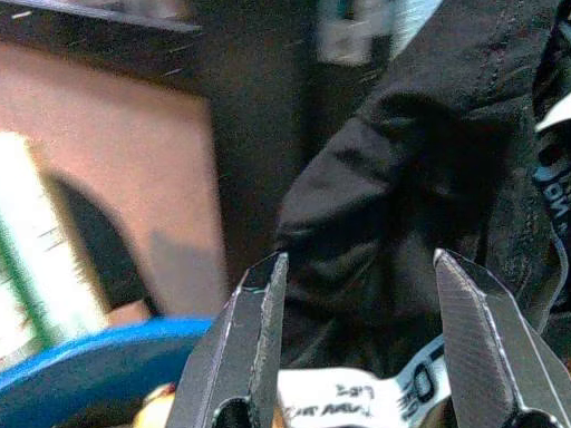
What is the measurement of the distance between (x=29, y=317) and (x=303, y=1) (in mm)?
292

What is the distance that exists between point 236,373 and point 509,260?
0.483 ft

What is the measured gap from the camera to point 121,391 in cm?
33.9

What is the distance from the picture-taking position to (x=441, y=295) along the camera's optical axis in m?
0.11

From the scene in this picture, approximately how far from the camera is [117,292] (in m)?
0.48

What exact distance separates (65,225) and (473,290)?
344 mm

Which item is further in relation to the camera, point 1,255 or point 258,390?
point 1,255

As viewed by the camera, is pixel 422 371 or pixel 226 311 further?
pixel 422 371

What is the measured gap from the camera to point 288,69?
26.9 centimetres

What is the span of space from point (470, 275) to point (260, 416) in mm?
50

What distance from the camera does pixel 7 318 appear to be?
0.33 m

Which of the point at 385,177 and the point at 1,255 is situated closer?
the point at 385,177

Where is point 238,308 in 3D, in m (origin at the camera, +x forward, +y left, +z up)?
(0.084, 0.009, -0.017)

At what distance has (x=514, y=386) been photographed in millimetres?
67

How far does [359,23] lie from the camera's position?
235 millimetres

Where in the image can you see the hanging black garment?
[433, 167]

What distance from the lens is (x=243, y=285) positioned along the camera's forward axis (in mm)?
91

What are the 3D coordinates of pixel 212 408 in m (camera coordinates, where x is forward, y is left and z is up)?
(0.067, 0.011, -0.028)
